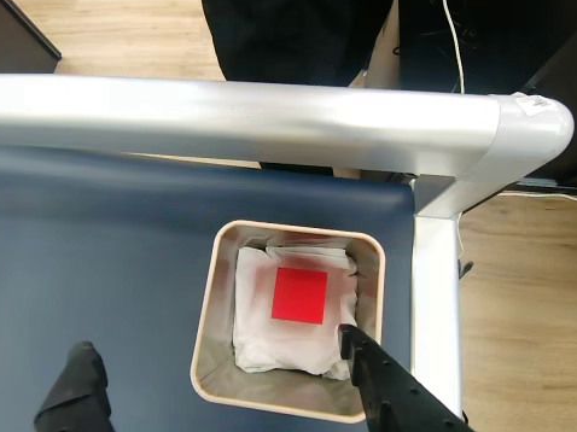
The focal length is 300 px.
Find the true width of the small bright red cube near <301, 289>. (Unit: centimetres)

2.9 centimetres

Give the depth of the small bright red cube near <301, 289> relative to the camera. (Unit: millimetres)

169 millimetres

